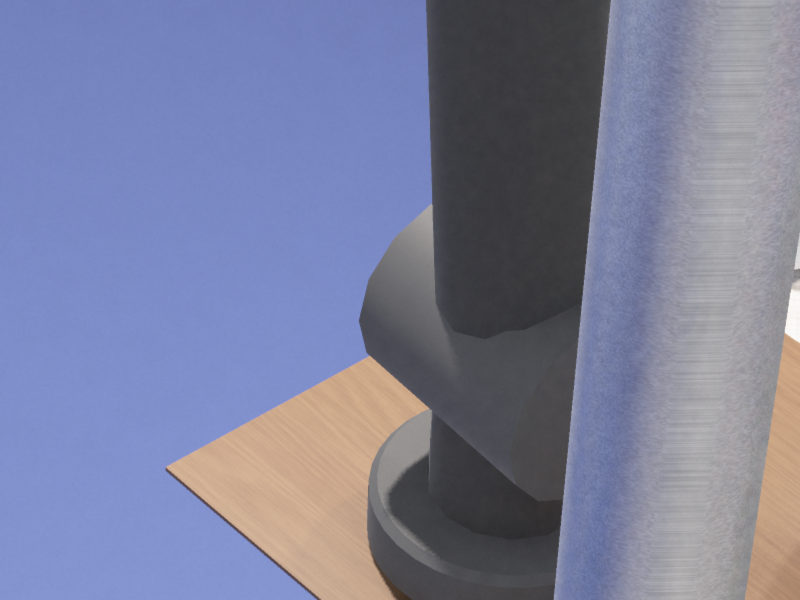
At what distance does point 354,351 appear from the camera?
101.23 inches

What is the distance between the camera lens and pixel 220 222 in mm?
2695

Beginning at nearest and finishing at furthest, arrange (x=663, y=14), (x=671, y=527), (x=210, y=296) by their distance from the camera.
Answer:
(x=663, y=14)
(x=671, y=527)
(x=210, y=296)

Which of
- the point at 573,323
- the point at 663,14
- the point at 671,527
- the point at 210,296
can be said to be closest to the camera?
the point at 663,14

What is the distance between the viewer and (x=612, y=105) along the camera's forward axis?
0.89 m

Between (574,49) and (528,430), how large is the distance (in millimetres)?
188

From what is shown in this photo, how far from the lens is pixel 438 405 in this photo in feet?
4.70

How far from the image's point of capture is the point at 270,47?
289.6 cm

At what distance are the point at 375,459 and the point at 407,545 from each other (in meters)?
0.06

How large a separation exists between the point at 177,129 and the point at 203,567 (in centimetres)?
55.1

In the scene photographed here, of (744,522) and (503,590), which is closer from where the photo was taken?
(744,522)

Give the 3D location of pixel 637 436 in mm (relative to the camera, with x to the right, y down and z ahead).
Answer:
(71, 41, 943)

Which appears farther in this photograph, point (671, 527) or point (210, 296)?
point (210, 296)

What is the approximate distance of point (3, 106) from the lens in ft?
9.22

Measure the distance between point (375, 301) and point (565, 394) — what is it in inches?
4.20

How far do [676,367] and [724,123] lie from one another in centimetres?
8.9

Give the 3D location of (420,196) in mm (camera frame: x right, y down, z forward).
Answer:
(18, -90, 2733)

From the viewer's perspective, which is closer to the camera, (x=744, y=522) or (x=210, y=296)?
(x=744, y=522)

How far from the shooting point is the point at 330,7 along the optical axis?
2.95 meters

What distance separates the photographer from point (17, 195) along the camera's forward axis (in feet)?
8.90

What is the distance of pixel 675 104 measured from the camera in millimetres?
865

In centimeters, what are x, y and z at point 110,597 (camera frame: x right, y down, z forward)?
(-21.5, 22.1, 234.5)

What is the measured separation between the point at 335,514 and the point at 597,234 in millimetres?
635
